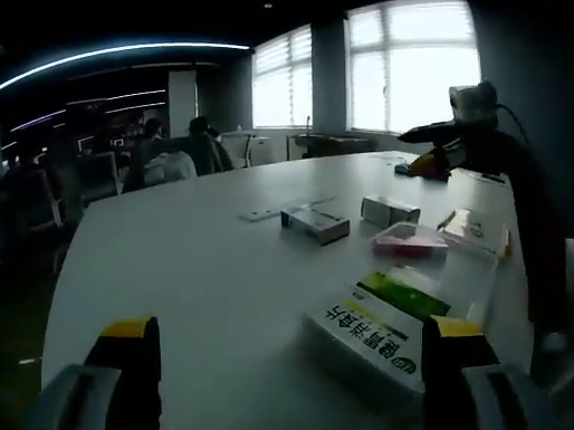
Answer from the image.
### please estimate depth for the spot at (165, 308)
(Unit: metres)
0.268m

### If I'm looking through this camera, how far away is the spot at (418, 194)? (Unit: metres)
0.712m

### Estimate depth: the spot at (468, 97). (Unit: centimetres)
22.7cm

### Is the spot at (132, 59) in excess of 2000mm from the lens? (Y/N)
Y

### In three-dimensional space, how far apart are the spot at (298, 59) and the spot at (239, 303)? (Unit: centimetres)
415.9cm

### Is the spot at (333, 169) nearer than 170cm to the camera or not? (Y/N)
Y

